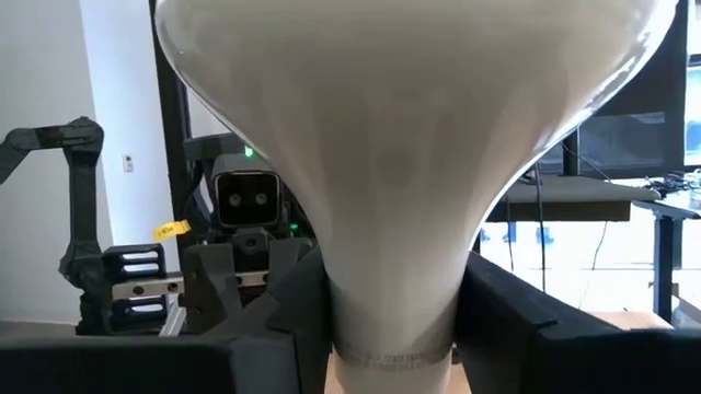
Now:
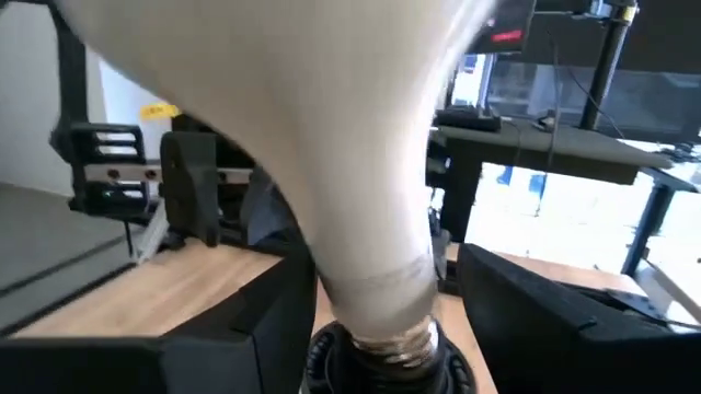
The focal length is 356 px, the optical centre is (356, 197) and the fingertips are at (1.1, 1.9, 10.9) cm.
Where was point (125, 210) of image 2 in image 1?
[148, 324]
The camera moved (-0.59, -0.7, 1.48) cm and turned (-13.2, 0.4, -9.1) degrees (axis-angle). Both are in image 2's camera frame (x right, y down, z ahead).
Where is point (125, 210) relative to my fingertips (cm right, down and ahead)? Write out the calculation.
Match in image 1: (148, 324)
Lens distortion: too large to triangulate
Depth by eye: about 22.7 cm
Right of the camera: about -14.9 cm
Down from the camera: about 0.8 cm
From the fingertips = (right, down, depth) - fingertips = (-14.9, 0.8, 22.7) - (1.1, 1.9, 10.9) = (-16.0, -1.1, 11.8) cm
Between the fingers? no
